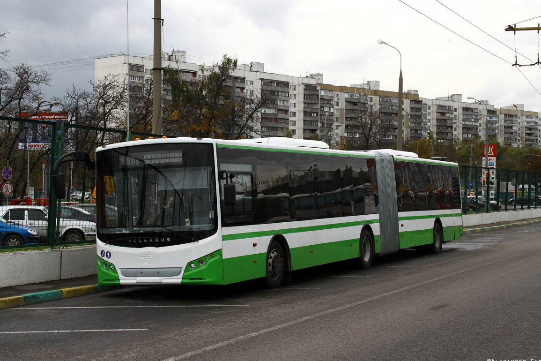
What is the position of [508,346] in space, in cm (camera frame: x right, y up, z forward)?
(259, -180, 637)

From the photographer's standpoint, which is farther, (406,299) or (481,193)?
(481,193)

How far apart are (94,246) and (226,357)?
723cm

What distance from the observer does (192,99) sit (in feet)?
151

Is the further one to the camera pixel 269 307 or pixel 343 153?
pixel 343 153

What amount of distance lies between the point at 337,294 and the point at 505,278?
154 inches

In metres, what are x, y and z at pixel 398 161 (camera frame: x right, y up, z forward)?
(3.66, 0.56, 16.73)

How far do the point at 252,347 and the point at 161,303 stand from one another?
12.4ft

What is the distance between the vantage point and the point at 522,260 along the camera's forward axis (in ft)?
50.4

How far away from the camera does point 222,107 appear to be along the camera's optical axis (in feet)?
150

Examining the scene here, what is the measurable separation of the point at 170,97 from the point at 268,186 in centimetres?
5562

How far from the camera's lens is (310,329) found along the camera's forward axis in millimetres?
7308

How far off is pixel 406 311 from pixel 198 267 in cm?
331

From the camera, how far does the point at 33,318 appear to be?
8.49 m

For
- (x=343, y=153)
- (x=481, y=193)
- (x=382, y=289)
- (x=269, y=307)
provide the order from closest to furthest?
1. (x=269, y=307)
2. (x=382, y=289)
3. (x=343, y=153)
4. (x=481, y=193)

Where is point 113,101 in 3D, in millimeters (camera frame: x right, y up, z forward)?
(-11676, 5839, 43703)

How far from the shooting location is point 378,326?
742 centimetres

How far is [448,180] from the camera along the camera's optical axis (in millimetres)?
19864

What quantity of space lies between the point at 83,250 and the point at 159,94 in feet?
14.2

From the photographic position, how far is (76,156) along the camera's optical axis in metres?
10.3

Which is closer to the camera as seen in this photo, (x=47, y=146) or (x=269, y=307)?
(x=269, y=307)

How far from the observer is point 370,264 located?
14913mm

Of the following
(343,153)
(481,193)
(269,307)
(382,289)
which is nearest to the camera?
(269,307)
